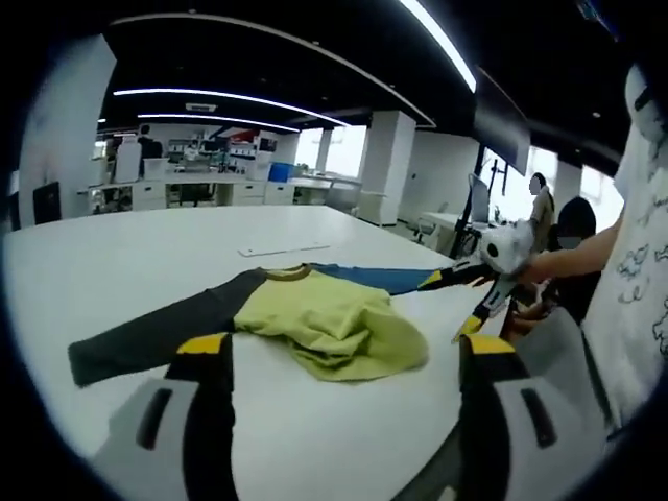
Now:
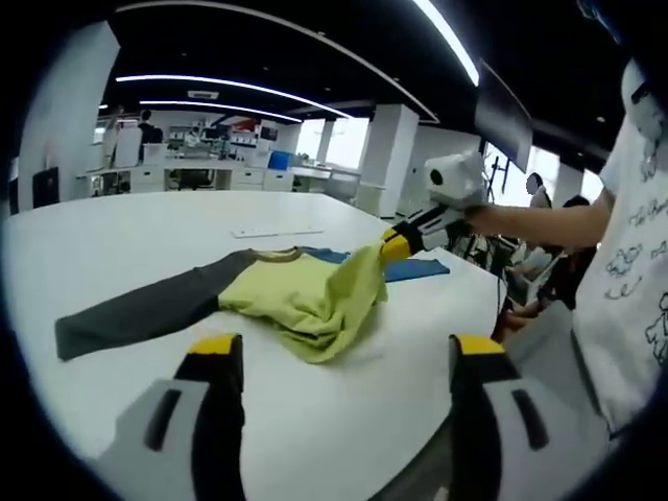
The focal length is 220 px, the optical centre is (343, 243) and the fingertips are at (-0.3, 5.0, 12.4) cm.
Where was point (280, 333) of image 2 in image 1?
[294, 352]
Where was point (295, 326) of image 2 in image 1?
[311, 344]
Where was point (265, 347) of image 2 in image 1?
[280, 365]
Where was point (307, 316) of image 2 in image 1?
[321, 335]
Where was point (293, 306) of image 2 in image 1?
[307, 325]
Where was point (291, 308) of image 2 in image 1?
[305, 327]
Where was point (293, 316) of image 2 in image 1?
[309, 335]
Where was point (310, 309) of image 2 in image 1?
[324, 328]
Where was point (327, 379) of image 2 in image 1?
[341, 396]
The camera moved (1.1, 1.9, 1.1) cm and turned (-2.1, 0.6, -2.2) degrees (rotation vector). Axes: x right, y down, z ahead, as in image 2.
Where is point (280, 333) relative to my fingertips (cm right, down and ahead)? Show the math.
Match in image 1: (294, 352)
Lens distortion: too large to triangulate
Estimated depth ≈ 27.6 cm
Right of the camera ≈ -8.7 cm
Down from the camera ≈ 12.4 cm
From the fingertips = (right, down, depth) − fingertips = (-8.7, 12.4, 27.6) − (-0.3, 5.0, 12.4) = (-8.4, 7.4, 15.2) cm
Between the fingers? no
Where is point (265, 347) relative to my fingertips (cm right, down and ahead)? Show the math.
Match in image 1: (280, 365)
Lens distortion: too large to triangulate
Estimated depth ≈ 25.1 cm
Right of the camera ≈ -10.1 cm
Down from the camera ≈ 13.4 cm
From the fingertips = (right, down, depth) − fingertips = (-10.1, 13.4, 25.1) − (-0.3, 5.0, 12.4) = (-9.8, 8.4, 12.7) cm
Between the fingers? no
